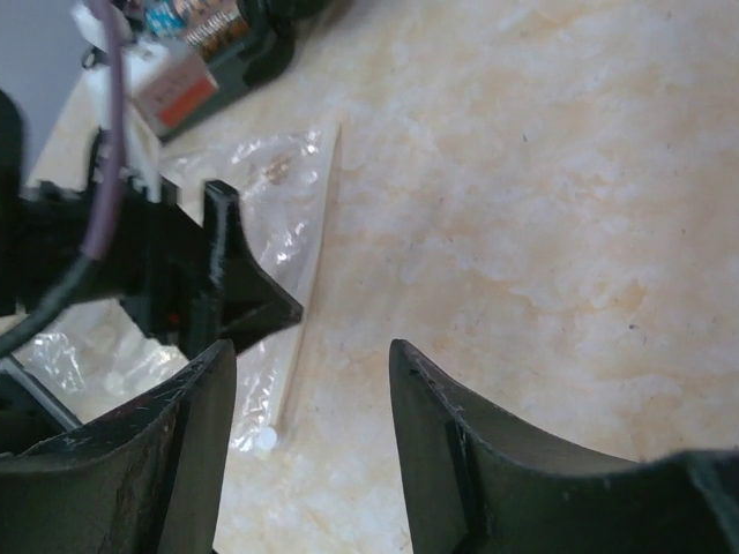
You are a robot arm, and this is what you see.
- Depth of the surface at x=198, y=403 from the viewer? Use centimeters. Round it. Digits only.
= 10
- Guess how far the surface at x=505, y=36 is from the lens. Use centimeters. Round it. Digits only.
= 38
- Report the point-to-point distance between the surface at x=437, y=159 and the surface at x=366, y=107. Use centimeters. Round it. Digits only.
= 8
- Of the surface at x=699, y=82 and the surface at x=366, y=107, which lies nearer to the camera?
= surface at x=699, y=82
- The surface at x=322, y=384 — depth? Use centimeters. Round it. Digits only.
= 36
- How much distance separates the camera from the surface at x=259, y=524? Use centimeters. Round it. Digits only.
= 35
